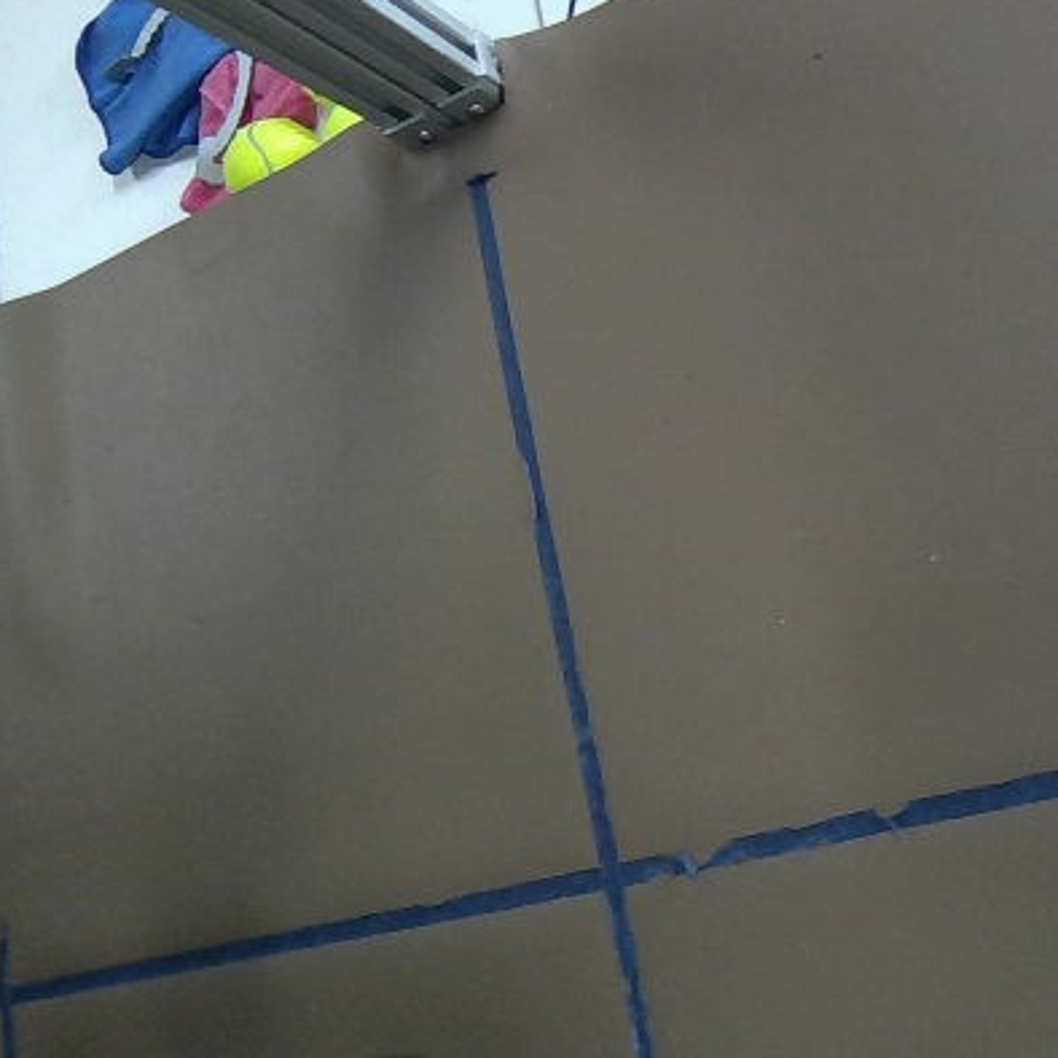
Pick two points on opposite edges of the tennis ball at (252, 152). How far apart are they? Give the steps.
Actual span ≈ 5.5 cm
Edge pixels: (223, 168), (301, 126)
Apparent span = √((301 − 223)² + (168 − 126)²) = 89 px
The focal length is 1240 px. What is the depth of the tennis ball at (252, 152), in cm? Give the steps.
Depth = focal length × actual span ÷ apparent span = 1240 × 5.5 ÷ 89 = 76.6 cm
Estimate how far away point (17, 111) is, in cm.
100.6
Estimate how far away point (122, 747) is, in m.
0.683
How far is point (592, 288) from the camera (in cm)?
59.3
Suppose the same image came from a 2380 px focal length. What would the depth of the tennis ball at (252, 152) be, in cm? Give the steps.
Depth = focal length × actual span ÷ apparent span = 2380 × 5.5 ÷ 89 = 147.1 cm
